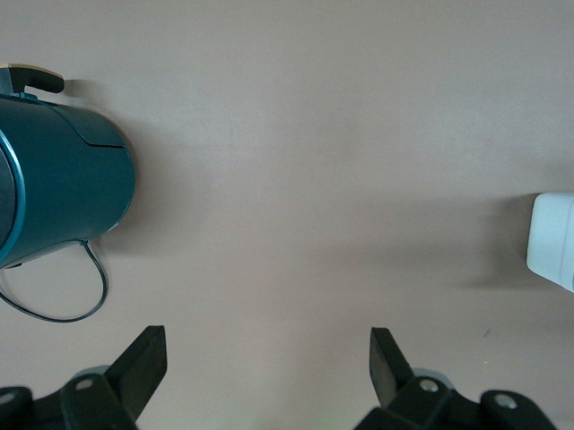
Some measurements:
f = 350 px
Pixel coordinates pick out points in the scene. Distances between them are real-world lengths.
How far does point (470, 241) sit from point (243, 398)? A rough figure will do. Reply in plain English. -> The real-world distance between point (243, 398) and point (470, 241) is approximately 52 cm.
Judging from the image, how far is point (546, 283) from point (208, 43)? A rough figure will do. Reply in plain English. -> Taking depth into account, point (546, 283) and point (208, 43) are 72 cm apart.
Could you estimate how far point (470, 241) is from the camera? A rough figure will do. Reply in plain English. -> From the lens, point (470, 241) is about 61 cm away.
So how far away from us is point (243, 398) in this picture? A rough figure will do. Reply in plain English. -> Along the camera's viewing axis, point (243, 398) is 67 cm out.
